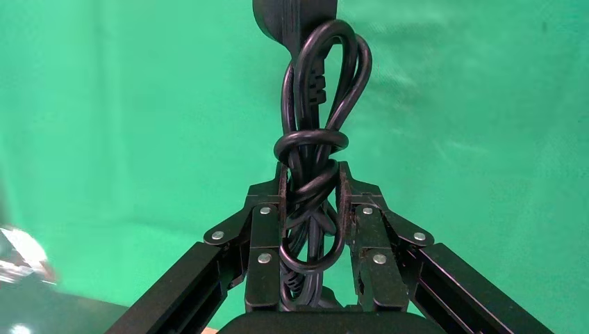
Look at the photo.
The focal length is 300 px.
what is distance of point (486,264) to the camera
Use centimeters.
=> Its depth is about 25.7 centimeters.
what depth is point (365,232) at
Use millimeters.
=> 109 millimeters, roughly.
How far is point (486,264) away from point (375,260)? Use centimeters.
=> I get 21.8 centimeters.
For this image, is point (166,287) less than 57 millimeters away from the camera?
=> no
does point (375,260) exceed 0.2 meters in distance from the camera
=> no
